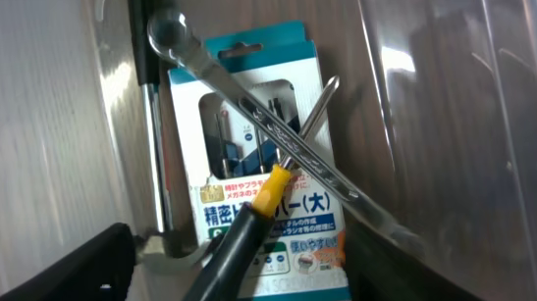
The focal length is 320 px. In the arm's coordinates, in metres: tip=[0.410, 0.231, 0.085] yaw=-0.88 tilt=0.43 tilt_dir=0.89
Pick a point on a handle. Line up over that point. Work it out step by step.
Handle: at (138, 40)
Going straight down, the gripper lands at: (243, 202)
Error right in the picture ~ -0.058 m
Error up in the picture ~ 0.083 m
Picture right, in the arm's axes = (cos(yaw), sin(yaw)) = (cos(-0.88), sin(-0.88)) = (0.637, -0.771)
Picture up, in the arm's axes = (-sin(yaw), cos(yaw)) = (0.771, 0.637)
Move = error right * picture right + error up * picture up = -0.058 * (0.637, -0.771) + 0.083 * (0.771, 0.637) = (0.027, 0.098) m
Target = tip + move = (0.410, 0.231) + (0.027, 0.098) = (0.437, 0.329) m
Length of the move = sqrt(0.027**2 + 0.098**2) = 0.102 m
Lined up before the move (within 0.02 m)? 0.102 >= 0.02, so no
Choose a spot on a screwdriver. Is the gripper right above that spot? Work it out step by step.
Screwdriver: at (212, 293)
Going straight down, the gripper lands at: (243, 202)
Error right in the picture ~ -0.013 m
Error up in the picture ~ -0.040 m
Picture right, in the arm's axes = (cos(yaw), sin(yaw)) = (cos(-0.88), sin(-0.88)) = (0.637, -0.771)
Picture up, in the arm's axes = (-sin(yaw), cos(yaw)) = (0.771, 0.637)
Move = error right * picture right + error up * picture up = -0.013 * (0.637, -0.771) + (-0.040) * (0.771, 0.637) = (-0.039, -0.015) m
Target = tip + move = (0.410, 0.231) + (-0.039, -0.015) = (0.371, 0.216) m
Length of the move = sqrt((-0.039)**2 + (-0.015)**2) = 0.042 m
Lined up (within 0.02 m)? 0.042 >= 0.02, so no
